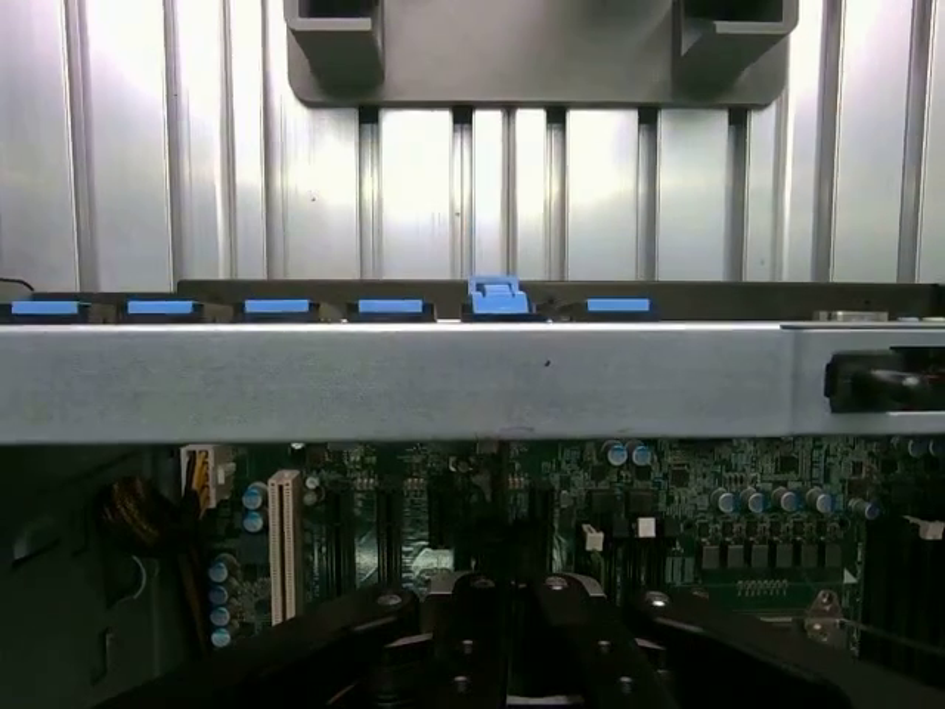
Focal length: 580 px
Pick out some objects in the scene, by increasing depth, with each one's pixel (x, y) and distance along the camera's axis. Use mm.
- silver metal bar: [188, 383]; 82 mm
- blue plastic latch: [27, 307]; 101 mm
- blue plastic latch: [273, 307]; 103 mm
- blue plastic latch: [389, 306]; 105 mm
- blue plastic latch: [592, 305]; 107 mm
- blue plastic latch: [488, 294]; 119 mm
- black cable bundle: [142, 522]; 167 mm
- gray plastic bracket: [708, 53]; 222 mm
- green circuit board: [762, 526]; 241 mm
- silver metal bar: [40, 173]; 242 mm
- silver metal bar: [130, 112]; 243 mm
- silver metal bar: [203, 166]; 245 mm
- silver metal bar: [415, 149]; 247 mm
- silver metal bar: [489, 129]; 248 mm
- silver metal bar: [603, 145]; 249 mm
- silver metal bar: [693, 144]; 250 mm
- silver metal bar: [530, 248]; 251 mm
- silver metal bar: [871, 117]; 252 mm
- silver metal bar: [930, 263]; 256 mm

